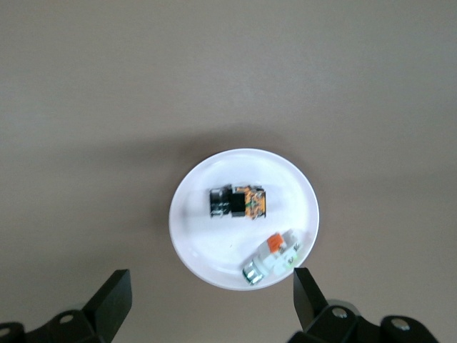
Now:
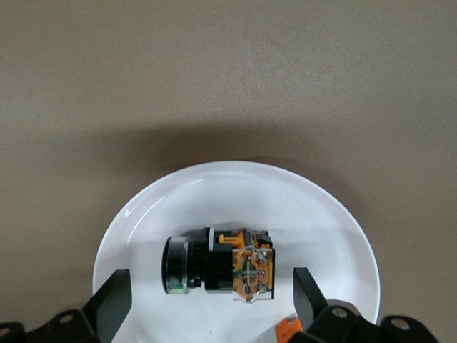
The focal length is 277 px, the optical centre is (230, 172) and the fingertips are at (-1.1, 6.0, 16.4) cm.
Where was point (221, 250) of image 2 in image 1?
[239, 193]
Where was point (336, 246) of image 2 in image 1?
[297, 193]
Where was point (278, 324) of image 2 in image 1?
[269, 238]
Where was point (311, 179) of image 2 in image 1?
[283, 157]
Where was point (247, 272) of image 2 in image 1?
[252, 204]
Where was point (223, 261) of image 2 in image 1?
[240, 198]
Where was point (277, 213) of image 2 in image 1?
[266, 176]
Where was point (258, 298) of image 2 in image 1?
[258, 217]
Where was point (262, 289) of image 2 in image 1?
[260, 212]
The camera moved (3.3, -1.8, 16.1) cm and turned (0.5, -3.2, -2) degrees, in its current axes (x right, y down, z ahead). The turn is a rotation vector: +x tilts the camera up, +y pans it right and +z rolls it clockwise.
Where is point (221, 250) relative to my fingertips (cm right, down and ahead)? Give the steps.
Same point in image 1: (239, 193)
Lens distortion: small
Corrected for the turn = (239, 193) rotated by (-0.5, 3.2, 2) degrees = (254, 196)
Disparity in y = 196 − 250 = -54 px
Pixels from centre = 196 − 172 = 24 px
Depth = (focal length × move down − pixels from centre × move ahead) / disparity = (277 × (-1.8) − 24 × 16.1) / (-54) = (-498.6 − 386.4) / (-54) = -885 / (-54) = 16.4 cm
Right of the camera = (x − centre x) × depth / focal length = (221 − 230) × 16.4 / 277 = -0.5 cm
Down from the camera = (y − centre y) × depth / focal length = (250 − 172) × 16.4 / 277 = 4.6 cm
Offset = (right, down, depth) − fingertips = (-0.5, 4.6, 16.4) − (-1.1, 6.0, 16.4) = (0.6, -1.4, 0.0) cm
Would closing now pinch that exact spot? maybe
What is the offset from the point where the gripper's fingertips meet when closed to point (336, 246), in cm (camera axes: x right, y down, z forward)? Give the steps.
Same point in image 1: (297, 193)
Lens distortion: small
Corrected for the turn = (297, 193) rotated by (-0.5, 3.2, 2) degrees = (313, 198)
Disparity in y = 198 − 246 = -48 px
Pixels from centre = 198 − 172 = 26 px
Depth = (focal length × move down − pixels from centre × move ahead) / disparity = (277 × (-1.8) − 26 × 16.1) / (-48) = (-498.6 − 418.6) / (-48) = -917.2 / (-48) = 19.1 cm
Right of the camera = (x − centre x) × depth / focal length = (336 − 230) × 19.1 / 277 = 7.3 cm
Down from the camera = (y − centre y) × depth / focal length = (246 − 172) × 19.1 / 277 = 5.1 cm
Offset = (right, down, depth) − fingertips = (7.3, 5.1, 19.1) − (-1.1, 6.0, 16.4) = (8.4, -0.9, 2.7) cm
Would closing now pinch that exact spot? no
